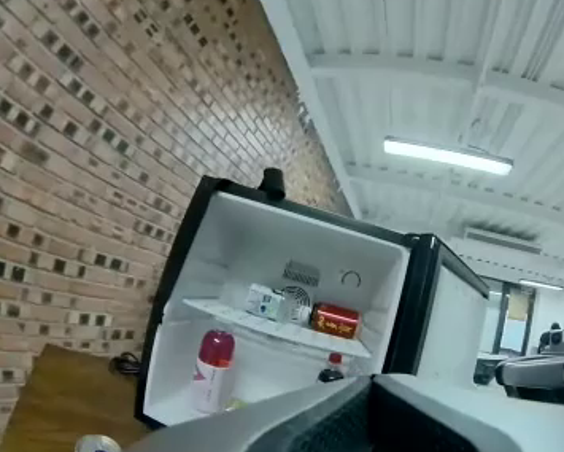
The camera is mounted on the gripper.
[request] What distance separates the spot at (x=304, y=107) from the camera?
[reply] 1.93 m
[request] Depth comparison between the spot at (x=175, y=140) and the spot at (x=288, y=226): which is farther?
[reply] The spot at (x=175, y=140)
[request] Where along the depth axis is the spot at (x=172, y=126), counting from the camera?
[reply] 1.11 m
